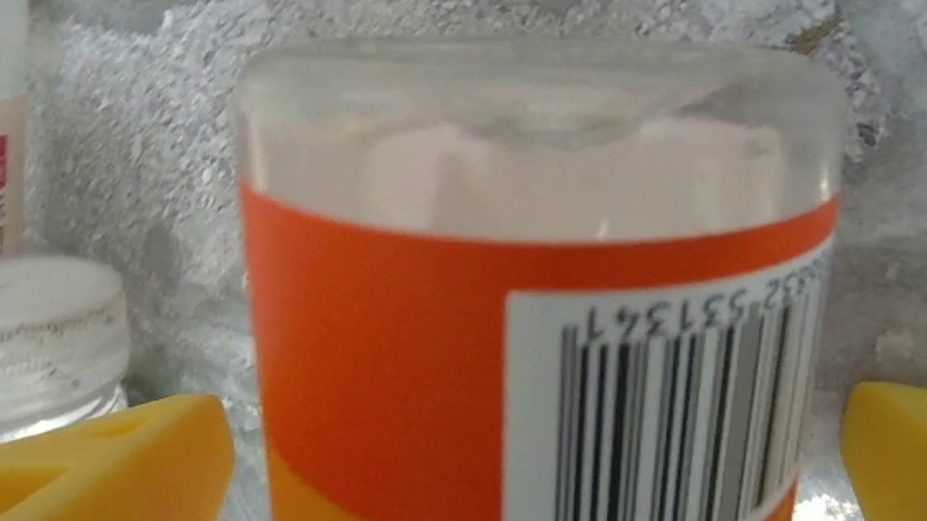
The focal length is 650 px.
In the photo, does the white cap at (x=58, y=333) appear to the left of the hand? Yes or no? Yes.
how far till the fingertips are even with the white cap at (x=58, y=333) Close to 0.022 meters.
